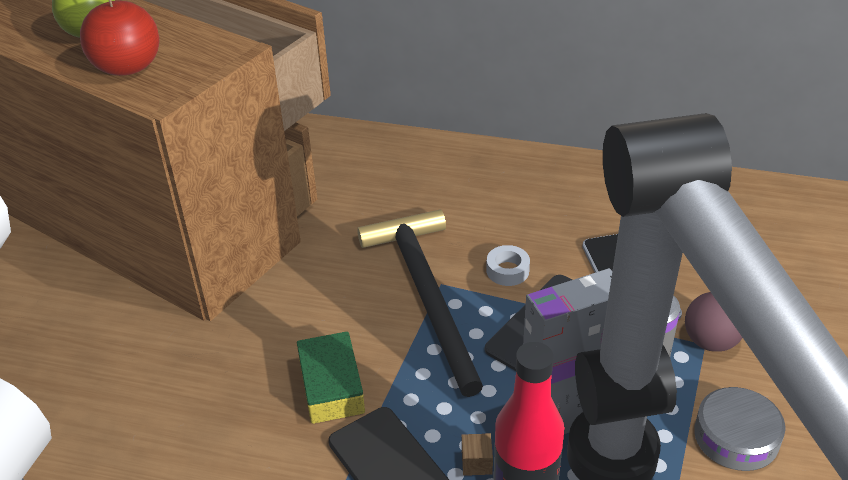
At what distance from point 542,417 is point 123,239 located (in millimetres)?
581

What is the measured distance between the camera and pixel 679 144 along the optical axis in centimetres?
70.2

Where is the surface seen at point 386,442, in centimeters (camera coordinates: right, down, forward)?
(-3.9, 20.8, 100.3)

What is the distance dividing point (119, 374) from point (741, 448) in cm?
66.9

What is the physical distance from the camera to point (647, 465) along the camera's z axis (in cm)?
94.3

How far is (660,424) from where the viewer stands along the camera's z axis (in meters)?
1.021

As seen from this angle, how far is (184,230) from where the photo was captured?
41.68 inches

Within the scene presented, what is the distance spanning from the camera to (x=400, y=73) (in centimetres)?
142.2

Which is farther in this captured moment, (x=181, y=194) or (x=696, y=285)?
(x=696, y=285)

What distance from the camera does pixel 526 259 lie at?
1187mm

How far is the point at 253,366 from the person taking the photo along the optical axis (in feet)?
3.597

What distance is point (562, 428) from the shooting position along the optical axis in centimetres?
84.5

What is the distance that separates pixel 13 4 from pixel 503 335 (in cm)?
69.2

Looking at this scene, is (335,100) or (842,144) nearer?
(842,144)

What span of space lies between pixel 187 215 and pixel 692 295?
59.2cm

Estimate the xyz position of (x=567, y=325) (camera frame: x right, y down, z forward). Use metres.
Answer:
(0.132, 0.079, 0.899)

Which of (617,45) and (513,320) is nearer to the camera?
(513,320)
